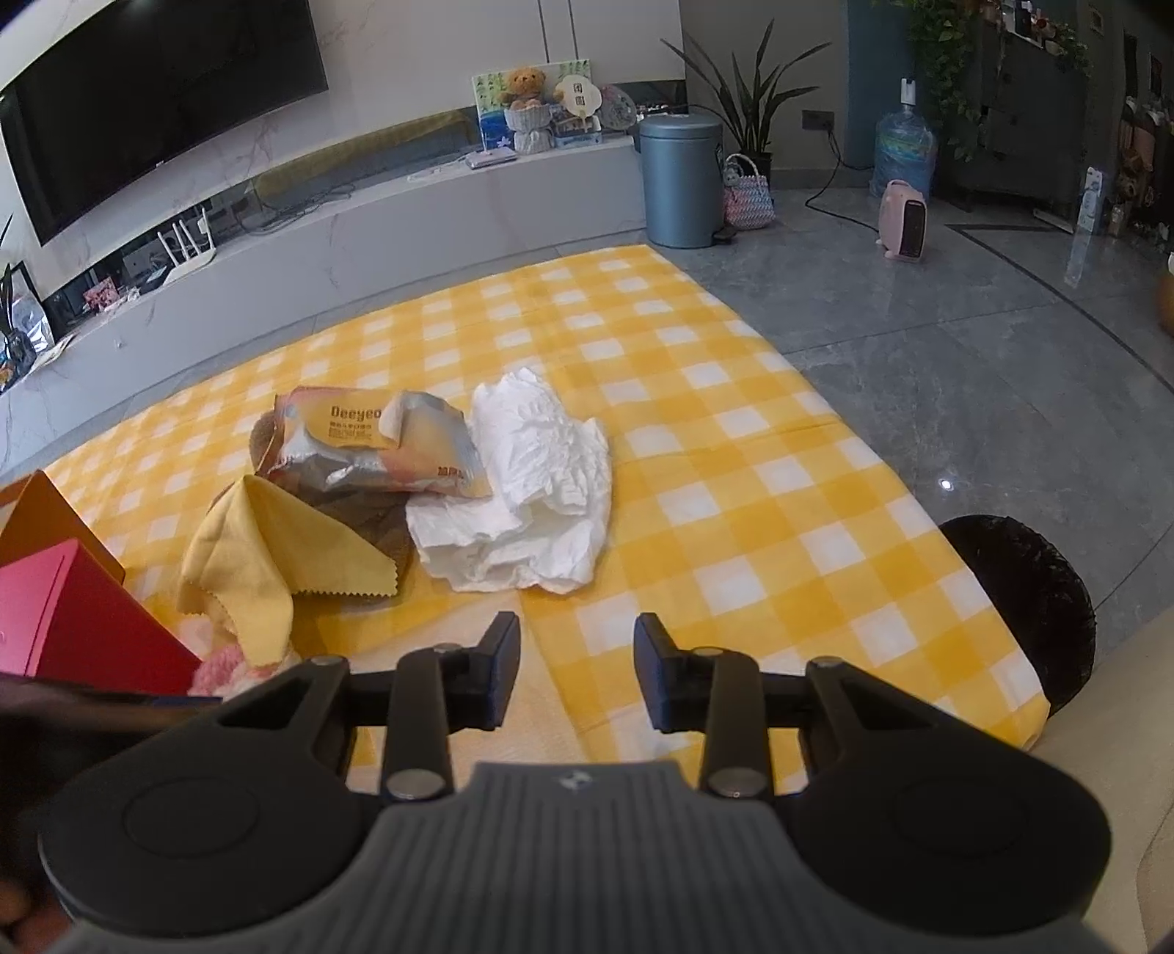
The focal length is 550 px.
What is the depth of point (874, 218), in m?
1.604
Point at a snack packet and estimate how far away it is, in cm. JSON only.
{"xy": [336, 439], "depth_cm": 26.7}
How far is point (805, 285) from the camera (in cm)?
125.8
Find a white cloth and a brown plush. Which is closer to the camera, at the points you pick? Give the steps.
White cloth: at (540, 531), depth ≈ 27.2 cm
Brown plush: at (523, 84), depth ≈ 133.4 cm
Comparison: 27.2 < 133.4
Closer to the camera: white cloth
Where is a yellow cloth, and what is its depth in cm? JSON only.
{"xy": [263, 548], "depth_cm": 22.5}
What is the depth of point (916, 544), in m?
0.253
